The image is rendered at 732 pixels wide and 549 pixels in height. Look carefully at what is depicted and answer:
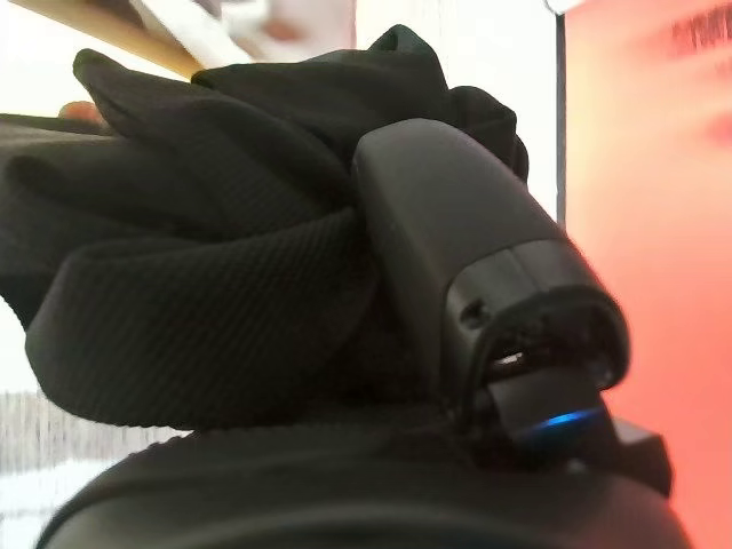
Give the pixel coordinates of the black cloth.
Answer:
[207, 286]

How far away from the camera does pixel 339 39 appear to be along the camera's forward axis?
526mm

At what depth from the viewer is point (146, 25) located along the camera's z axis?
1.607 feet

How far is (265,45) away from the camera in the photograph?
1.621 feet

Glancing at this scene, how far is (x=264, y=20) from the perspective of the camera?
465mm

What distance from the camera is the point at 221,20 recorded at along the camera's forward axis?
1.507 feet

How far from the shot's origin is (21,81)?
52.2cm
